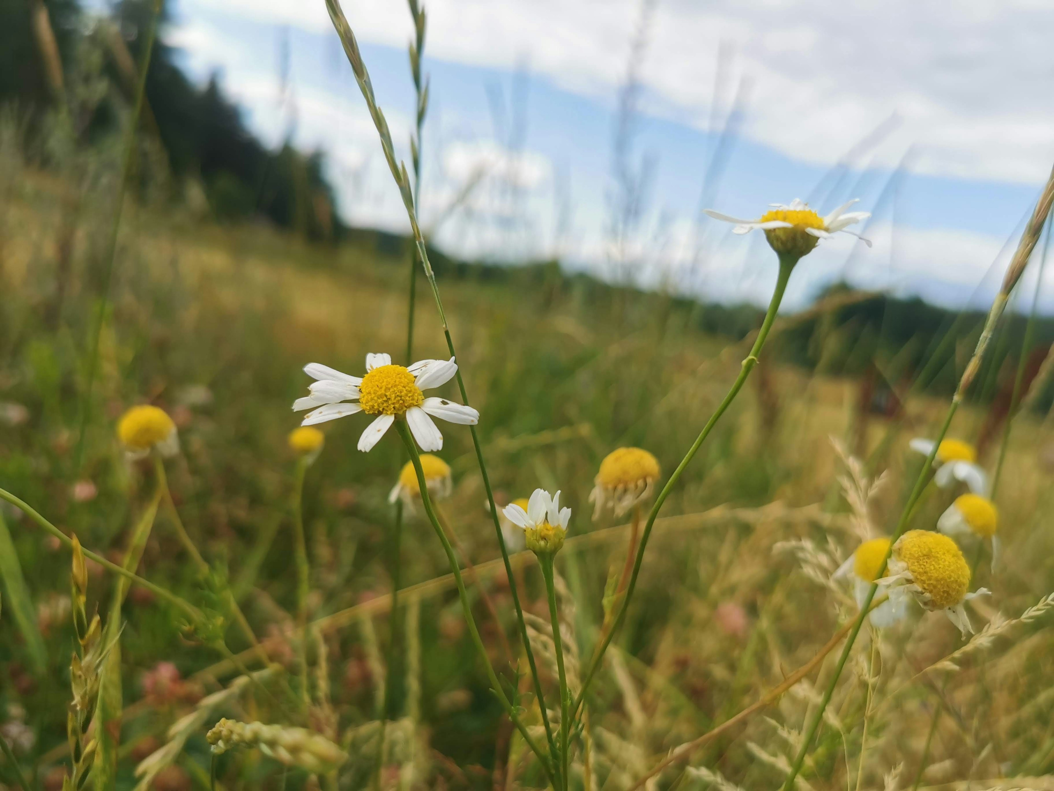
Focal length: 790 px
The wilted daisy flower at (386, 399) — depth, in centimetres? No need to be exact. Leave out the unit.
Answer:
10
